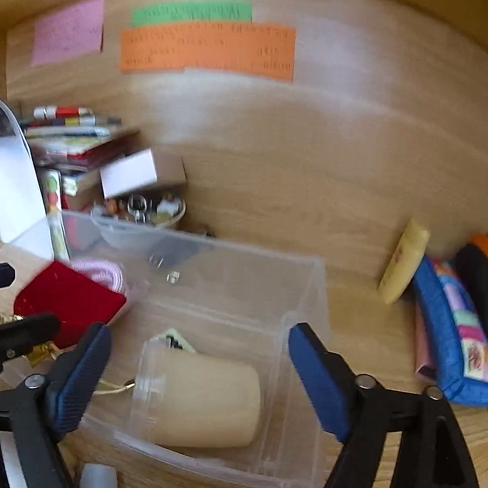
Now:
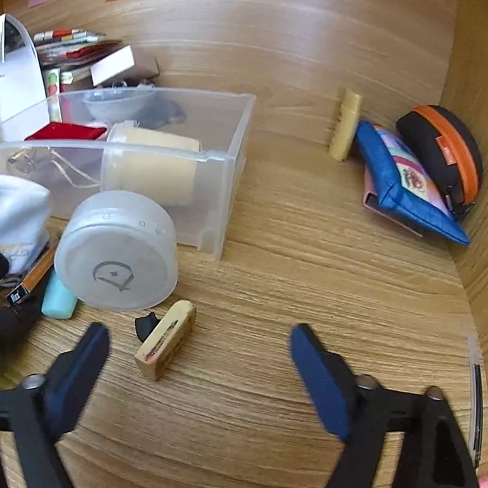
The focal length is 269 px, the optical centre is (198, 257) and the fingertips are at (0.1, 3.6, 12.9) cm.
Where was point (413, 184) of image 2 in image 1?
[474, 365]
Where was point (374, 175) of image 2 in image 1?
[434, 348]
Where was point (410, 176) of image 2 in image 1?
[473, 355]
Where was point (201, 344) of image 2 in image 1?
out of view
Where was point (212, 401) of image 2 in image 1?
out of view
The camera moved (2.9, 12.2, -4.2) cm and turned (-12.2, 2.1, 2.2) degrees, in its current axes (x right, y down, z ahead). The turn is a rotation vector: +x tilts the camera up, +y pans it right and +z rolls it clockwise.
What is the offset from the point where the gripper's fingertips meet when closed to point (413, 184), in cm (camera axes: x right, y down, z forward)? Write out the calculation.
Match in image 1: (474, 365)
Lens distortion: too large to triangulate
Depth ≈ 18.3 cm
Right of the camera ≈ 20.0 cm
Down from the camera ≈ -6.8 cm
From the fingertips = (right, down, depth) - fingertips = (20.0, -6.8, 18.3) - (0.1, 3.6, 12.9) = (19.9, -10.4, 5.4) cm
Between the fingers? no
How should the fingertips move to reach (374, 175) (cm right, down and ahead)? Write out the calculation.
Match in image 1: (434, 348)
Lens distortion: too large to triangulate
Depth ≈ 21.6 cm
Right of the camera ≈ 17.4 cm
Down from the camera ≈ -8.1 cm
From the fingertips = (right, down, depth) - fingertips = (17.4, -8.1, 21.6) - (0.1, 3.6, 12.9) = (17.3, -11.7, 8.7) cm
Between the fingers? no
